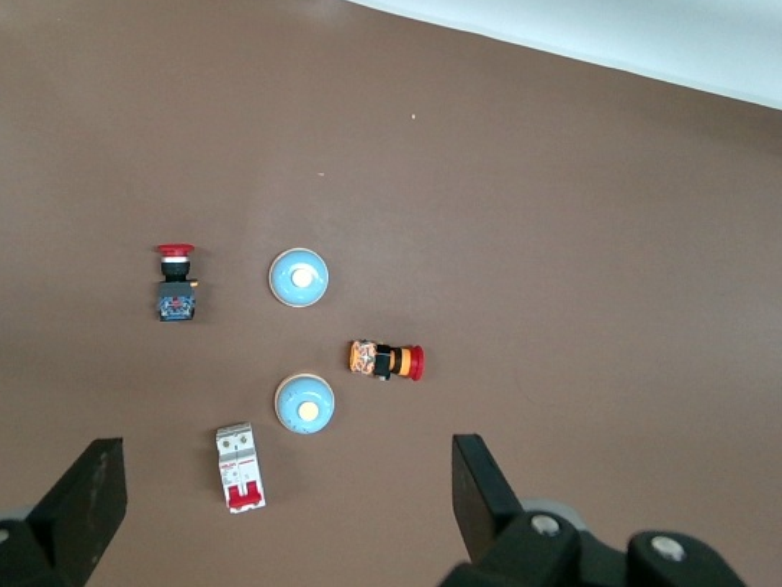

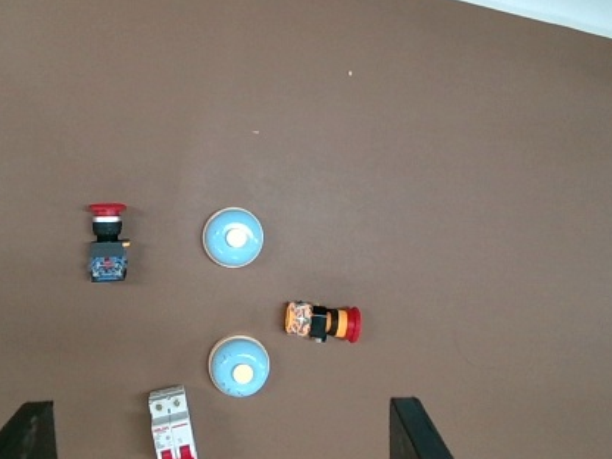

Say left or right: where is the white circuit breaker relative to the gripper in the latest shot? Left
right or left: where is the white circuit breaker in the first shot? Left
